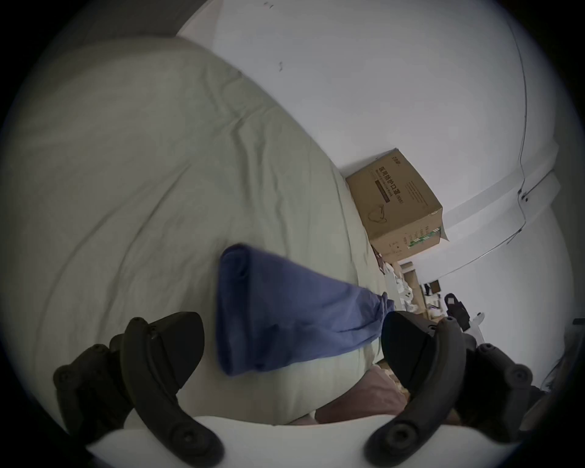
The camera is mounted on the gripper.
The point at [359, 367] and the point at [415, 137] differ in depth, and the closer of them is the point at [359, 367].
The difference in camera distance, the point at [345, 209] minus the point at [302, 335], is 52.3 cm.
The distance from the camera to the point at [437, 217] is 78.5 cm.
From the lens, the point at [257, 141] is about 35.7 cm away.
